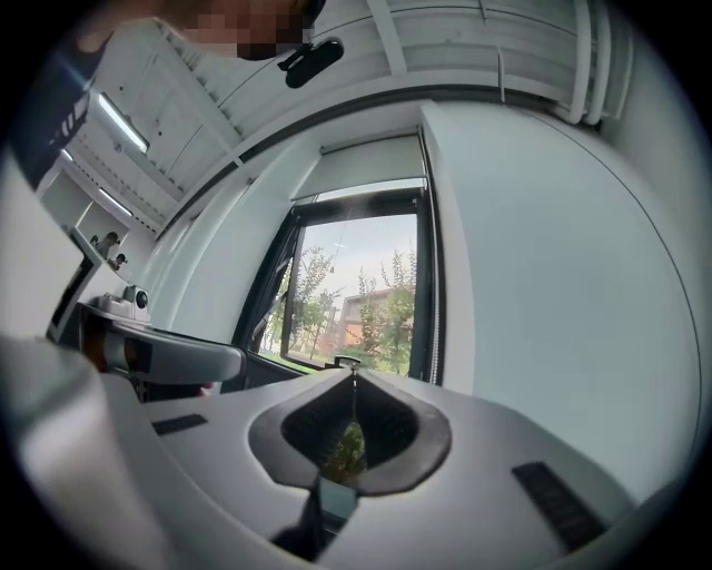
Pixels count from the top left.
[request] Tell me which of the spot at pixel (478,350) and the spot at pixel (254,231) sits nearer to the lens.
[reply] The spot at pixel (478,350).
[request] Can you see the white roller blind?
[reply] Yep.
